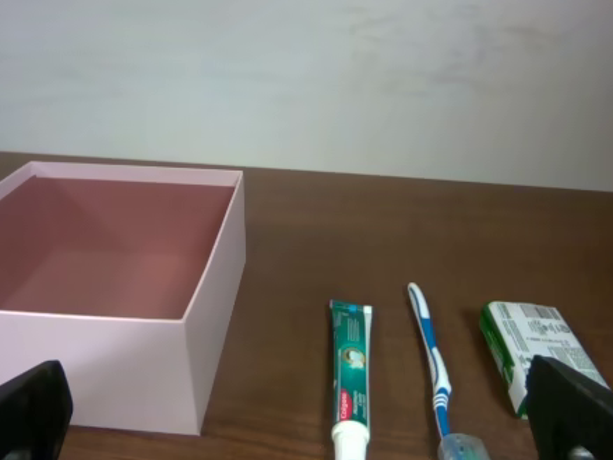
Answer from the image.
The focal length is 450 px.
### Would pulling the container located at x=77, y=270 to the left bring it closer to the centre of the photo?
no

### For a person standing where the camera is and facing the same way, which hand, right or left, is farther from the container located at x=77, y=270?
right

